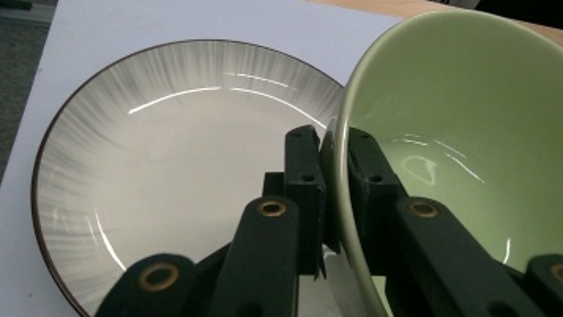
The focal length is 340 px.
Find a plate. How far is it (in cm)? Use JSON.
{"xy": [163, 145], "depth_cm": 18.6}
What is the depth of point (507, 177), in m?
0.13
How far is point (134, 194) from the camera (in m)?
0.17
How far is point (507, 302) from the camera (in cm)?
4.7
